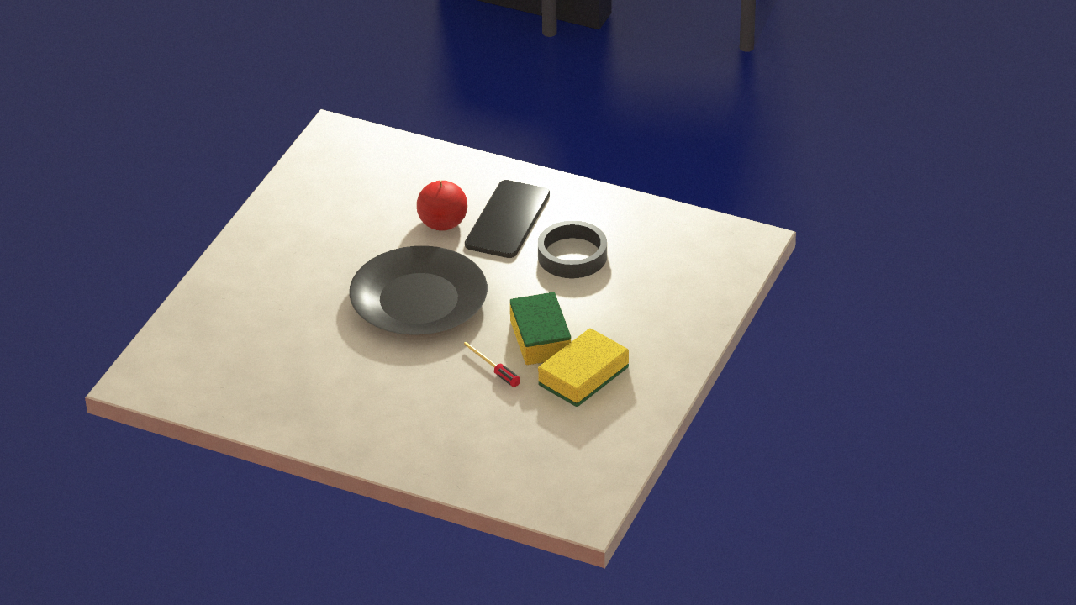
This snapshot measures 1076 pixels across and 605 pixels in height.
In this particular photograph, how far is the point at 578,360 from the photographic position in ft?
12.935

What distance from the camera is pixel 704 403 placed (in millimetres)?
5139

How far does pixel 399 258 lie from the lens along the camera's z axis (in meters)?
4.132

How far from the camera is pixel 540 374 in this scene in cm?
393.9

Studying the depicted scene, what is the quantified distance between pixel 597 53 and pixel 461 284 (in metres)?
1.870

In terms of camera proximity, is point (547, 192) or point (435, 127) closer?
point (547, 192)

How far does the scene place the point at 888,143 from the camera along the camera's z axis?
567.2 centimetres

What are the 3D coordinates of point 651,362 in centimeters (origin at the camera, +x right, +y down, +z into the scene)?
(14.5, 7.7, 398.6)

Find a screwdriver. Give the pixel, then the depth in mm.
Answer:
(499, 369), 3957 mm

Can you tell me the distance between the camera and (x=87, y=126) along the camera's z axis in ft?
18.864

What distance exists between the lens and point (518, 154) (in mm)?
5665

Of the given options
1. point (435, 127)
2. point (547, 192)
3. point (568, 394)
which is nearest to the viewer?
point (568, 394)

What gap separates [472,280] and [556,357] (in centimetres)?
20.9

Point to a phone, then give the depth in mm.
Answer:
(507, 218), 4202 mm

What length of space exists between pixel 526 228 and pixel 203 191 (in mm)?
1533

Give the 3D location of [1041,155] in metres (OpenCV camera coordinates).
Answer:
(0.917, -0.268, 5.638)

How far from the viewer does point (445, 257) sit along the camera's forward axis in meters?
4.130

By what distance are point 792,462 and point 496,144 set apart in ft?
3.240

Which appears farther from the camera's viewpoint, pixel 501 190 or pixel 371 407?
pixel 501 190
